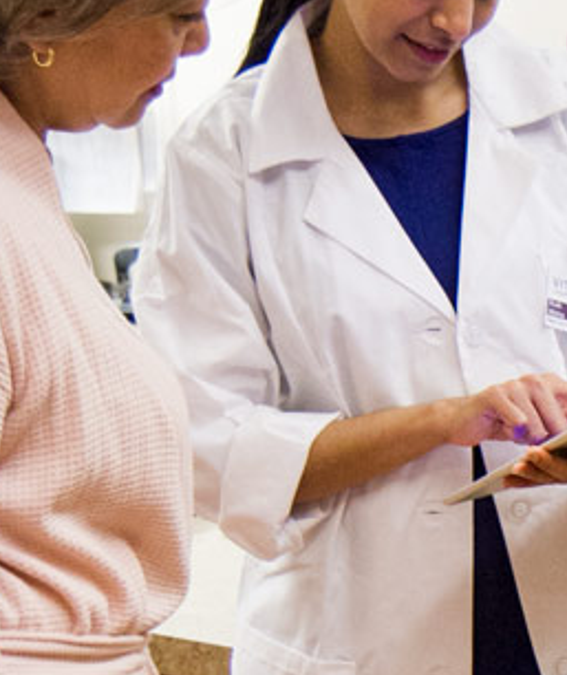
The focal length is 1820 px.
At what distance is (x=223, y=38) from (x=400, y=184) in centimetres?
195

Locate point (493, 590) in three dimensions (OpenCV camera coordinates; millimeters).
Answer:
(175, 210, 1515)

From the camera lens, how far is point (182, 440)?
101 cm

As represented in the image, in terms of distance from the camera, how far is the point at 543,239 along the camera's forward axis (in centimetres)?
152

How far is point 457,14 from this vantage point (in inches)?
56.8

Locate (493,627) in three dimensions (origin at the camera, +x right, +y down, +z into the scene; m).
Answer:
(0.17, 0.24, 1.51)

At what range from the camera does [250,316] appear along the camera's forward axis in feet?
4.95

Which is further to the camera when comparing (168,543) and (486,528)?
(486,528)

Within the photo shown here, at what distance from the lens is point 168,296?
1.53 m

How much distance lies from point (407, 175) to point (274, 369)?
202 millimetres

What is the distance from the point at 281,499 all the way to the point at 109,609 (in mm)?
488

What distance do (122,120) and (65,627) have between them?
11.1 inches

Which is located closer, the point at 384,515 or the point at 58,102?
the point at 58,102

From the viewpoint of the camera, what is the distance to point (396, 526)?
1.50 m

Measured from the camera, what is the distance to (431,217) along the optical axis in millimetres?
1544

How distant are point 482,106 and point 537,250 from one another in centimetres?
13

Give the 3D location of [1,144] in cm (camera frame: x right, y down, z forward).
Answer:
(-15, -10, 95)

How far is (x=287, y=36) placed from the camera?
158 centimetres

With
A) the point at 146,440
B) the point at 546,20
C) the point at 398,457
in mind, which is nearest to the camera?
the point at 146,440

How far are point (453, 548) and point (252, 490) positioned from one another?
17 cm

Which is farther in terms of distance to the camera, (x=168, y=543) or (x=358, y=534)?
(x=358, y=534)

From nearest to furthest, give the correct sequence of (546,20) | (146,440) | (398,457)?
(146,440) → (398,457) → (546,20)

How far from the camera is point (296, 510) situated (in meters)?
1.51
